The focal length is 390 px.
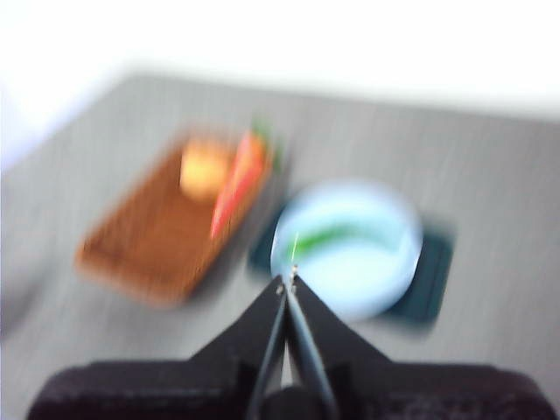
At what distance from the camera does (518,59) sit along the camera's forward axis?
2.185 feet

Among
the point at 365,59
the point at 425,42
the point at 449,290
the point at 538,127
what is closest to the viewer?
the point at 449,290

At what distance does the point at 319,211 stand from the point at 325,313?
482mm

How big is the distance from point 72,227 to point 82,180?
113 millimetres

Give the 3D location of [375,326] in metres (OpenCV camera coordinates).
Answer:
(0.107, 0.143, 0.479)

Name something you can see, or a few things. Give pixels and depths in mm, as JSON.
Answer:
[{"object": "plate", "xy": [385, 279], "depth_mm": 509}, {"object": "pepper", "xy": [338, 236], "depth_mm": 561}]

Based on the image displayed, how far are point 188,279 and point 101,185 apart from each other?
34.5cm

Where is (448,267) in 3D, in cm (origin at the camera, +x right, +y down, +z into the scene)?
(20.8, 7.6, 51.0)

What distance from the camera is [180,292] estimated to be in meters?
0.487

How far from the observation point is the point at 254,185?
0.577 metres

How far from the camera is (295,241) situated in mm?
547

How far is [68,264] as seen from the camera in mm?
616

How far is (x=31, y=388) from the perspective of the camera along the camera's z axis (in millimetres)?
491

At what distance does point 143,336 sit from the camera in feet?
1.697

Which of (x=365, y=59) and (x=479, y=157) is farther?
(x=365, y=59)

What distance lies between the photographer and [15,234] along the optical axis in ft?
2.227

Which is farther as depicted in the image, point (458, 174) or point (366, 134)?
point (366, 134)

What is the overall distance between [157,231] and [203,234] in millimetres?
77
